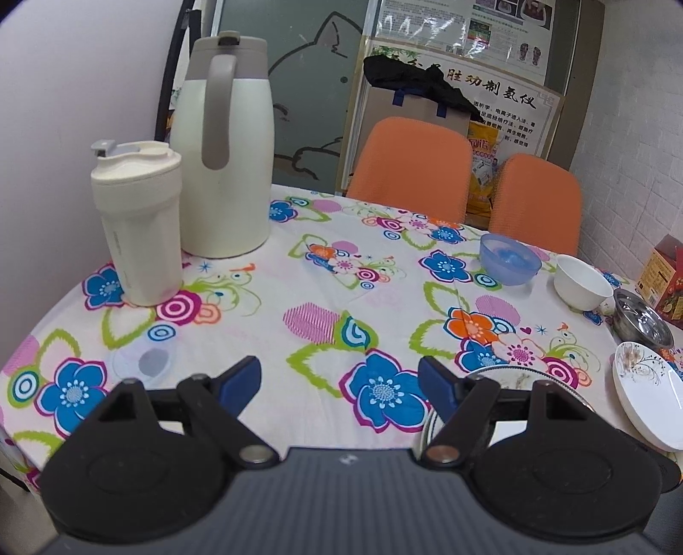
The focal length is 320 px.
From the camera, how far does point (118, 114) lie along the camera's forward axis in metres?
0.373

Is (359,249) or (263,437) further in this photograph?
(359,249)

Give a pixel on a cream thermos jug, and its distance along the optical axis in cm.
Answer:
[226,145], 25.3 cm

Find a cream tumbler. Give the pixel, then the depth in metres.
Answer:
(137, 222), 0.214 metres

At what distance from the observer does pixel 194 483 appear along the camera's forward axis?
0.150 feet

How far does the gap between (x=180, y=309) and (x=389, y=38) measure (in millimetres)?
1388

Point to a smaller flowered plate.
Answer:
[645, 393]

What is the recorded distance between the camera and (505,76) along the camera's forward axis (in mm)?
1060

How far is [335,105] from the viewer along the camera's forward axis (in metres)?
1.319

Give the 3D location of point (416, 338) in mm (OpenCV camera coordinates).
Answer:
(62, 53, 302)

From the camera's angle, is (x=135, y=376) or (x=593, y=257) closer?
(x=135, y=376)

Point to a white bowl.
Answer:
(583, 284)

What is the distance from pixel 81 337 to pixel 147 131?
456 mm

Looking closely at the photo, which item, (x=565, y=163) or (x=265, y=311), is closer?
(x=265, y=311)

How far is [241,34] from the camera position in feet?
3.745

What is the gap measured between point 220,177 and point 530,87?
142.4cm

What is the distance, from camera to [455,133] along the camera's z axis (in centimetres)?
88.0

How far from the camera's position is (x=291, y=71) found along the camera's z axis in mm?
1243

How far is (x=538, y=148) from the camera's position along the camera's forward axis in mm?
1222

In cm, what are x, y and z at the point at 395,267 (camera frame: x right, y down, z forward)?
(5.6, -2.2, 40.7)

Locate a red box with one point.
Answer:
[666, 273]

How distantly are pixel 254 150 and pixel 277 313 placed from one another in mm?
176

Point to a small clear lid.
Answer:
[145, 363]
